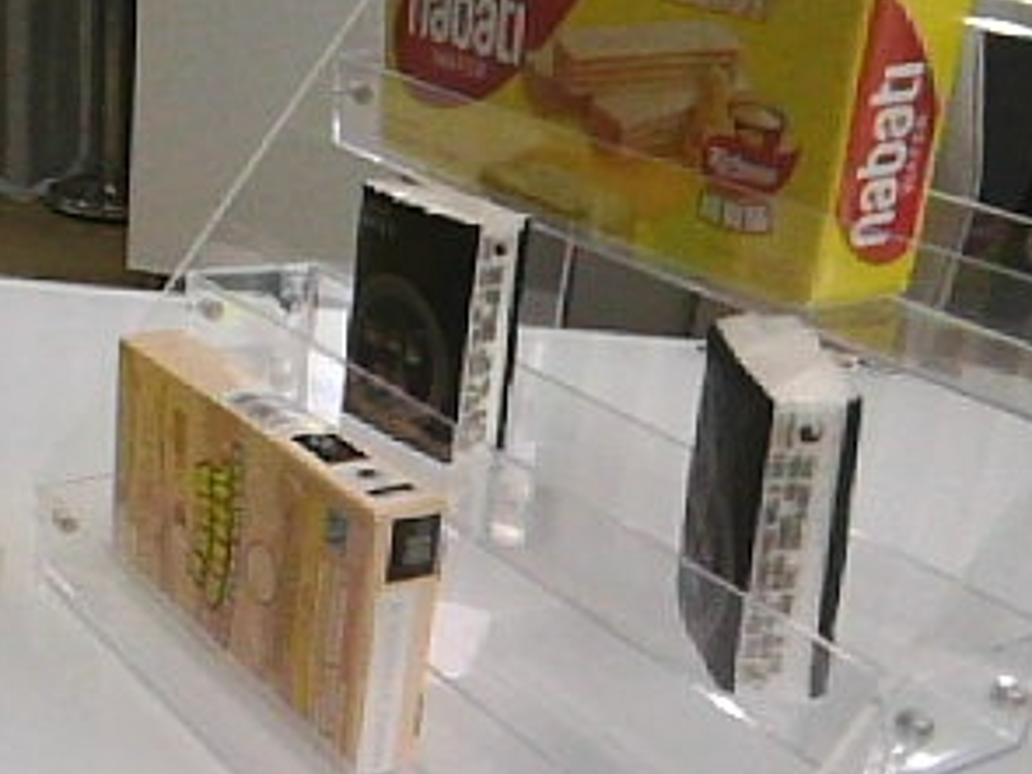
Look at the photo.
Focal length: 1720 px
[request] Estimate the actual length of the tissue near (771, 506). Reply in plain English.
[reply] The longest visible dimension of the tissue near (771, 506) is 8.3 cm.
[request] So which is further, the tissue near (771, 506) or the similar dark pack near (432, 316)? Reply in plain English.
[reply] Given the tissue near (771, 506) and the similar dark pack near (432, 316), the farther one from the lens is the similar dark pack.
[request] In this picture, how far from the camera is the tan box near (278, 548)? Reply in plain English.
[reply] The tan box near (278, 548) has a depth from the camera of 49.1 cm.
